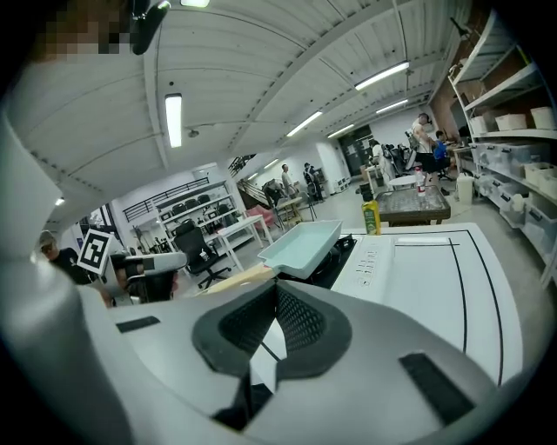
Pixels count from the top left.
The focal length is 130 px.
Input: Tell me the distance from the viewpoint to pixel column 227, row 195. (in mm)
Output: 3602 millimeters
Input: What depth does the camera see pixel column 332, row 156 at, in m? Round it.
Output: 5.25 meters
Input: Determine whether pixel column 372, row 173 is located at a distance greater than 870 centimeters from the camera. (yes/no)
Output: No
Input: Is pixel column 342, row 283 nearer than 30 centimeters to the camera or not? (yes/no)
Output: Yes
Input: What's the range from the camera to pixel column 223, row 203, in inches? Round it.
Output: 148 inches
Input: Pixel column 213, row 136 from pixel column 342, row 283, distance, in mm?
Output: 3890 millimeters
